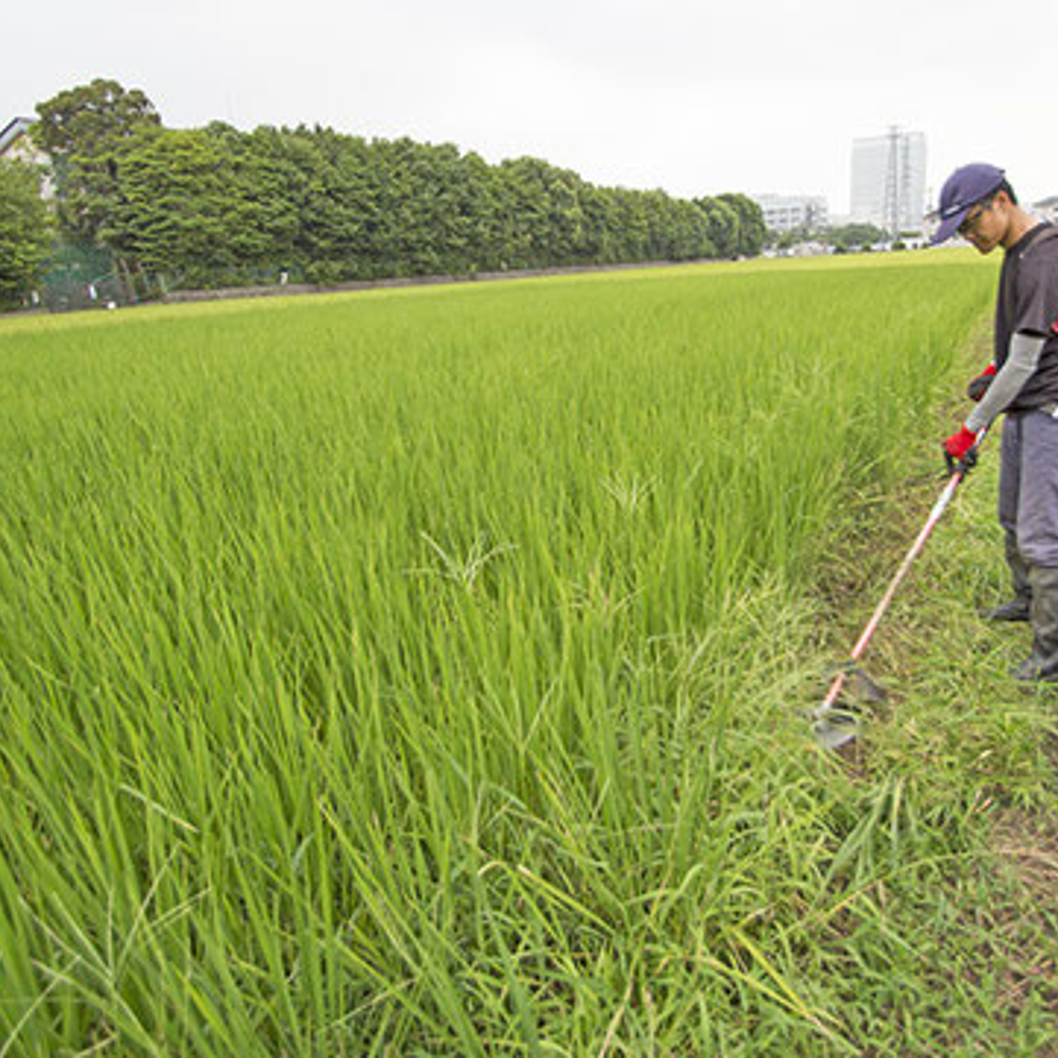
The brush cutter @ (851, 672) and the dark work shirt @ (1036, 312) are 4.3 feet apart.
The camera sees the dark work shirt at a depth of 9.0 feet.
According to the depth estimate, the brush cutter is 8.8 feet from the camera.
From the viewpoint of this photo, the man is 9.5 feet away.
